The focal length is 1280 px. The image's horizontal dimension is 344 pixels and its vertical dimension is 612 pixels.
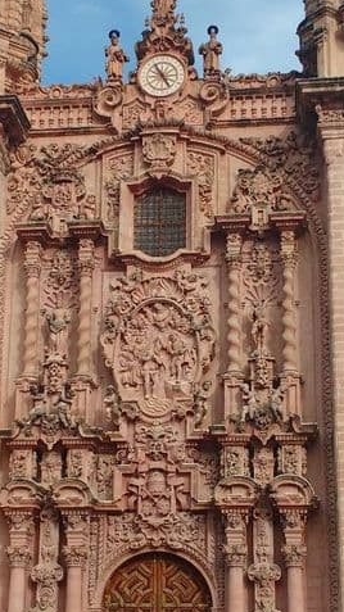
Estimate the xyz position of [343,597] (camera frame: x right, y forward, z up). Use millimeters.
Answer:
(3011, 22619, -5124)

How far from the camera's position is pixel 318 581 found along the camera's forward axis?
2391cm

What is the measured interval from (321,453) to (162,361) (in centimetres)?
369

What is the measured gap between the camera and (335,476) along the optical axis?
2384cm

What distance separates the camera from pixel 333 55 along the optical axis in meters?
26.8

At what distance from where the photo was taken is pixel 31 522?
24.5 meters

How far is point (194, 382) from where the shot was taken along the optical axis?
25.5 metres

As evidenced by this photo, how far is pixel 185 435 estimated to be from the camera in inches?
988

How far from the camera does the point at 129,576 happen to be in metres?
24.6

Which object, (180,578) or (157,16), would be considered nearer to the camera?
(180,578)

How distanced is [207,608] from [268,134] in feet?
33.2

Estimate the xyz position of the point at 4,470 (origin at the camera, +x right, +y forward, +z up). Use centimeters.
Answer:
(-332, 2531, -325)

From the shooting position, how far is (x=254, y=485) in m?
24.2

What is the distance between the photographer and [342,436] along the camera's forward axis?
23.7m

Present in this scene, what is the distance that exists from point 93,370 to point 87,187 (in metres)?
4.24

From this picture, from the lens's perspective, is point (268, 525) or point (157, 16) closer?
point (268, 525)

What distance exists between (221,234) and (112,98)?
165 inches

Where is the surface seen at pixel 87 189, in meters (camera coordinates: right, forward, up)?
(-1.81, 27.69, 2.52)

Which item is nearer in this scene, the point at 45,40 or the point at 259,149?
the point at 259,149

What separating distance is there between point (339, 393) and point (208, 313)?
350 centimetres

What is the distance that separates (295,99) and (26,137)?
5927 millimetres
